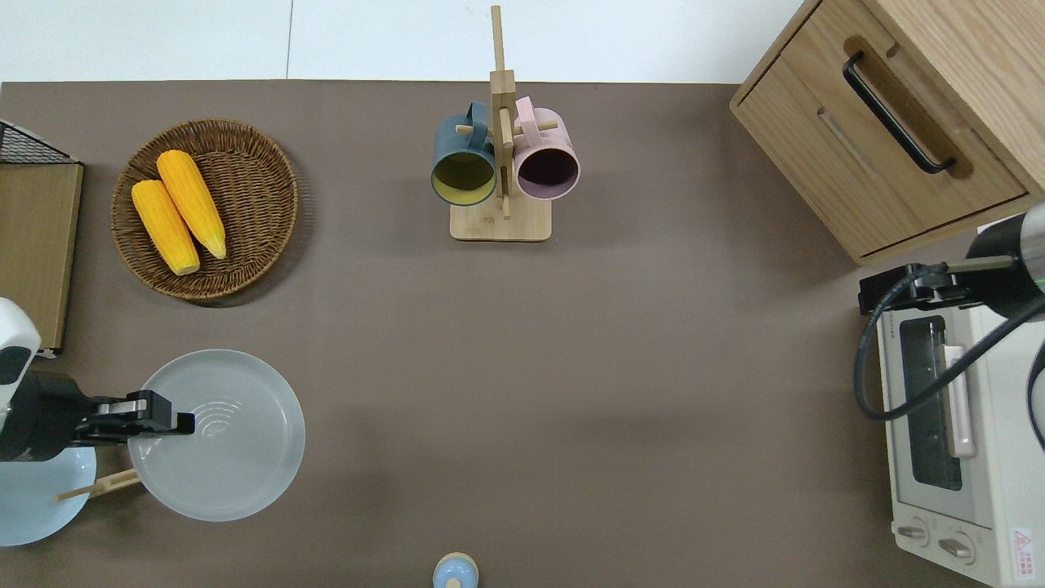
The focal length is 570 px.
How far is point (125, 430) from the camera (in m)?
0.521
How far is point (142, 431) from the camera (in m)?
0.536
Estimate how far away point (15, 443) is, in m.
0.435
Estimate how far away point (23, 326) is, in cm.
41.6
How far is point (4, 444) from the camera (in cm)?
43.1
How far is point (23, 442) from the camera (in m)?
0.439
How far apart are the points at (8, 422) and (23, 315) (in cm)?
8.5
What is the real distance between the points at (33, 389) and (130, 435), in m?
0.101
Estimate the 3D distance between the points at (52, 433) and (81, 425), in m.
0.030
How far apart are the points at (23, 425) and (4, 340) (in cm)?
7.4
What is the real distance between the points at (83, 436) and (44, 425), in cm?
6.9
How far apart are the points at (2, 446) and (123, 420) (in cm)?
8.6
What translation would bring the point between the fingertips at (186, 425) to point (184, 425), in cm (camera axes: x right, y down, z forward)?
1.0, -0.5, -2.0
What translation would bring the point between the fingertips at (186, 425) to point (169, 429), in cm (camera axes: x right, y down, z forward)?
0.0, -0.2, -2.9
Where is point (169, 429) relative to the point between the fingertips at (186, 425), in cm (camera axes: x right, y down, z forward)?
0.0, -0.3, -2.9
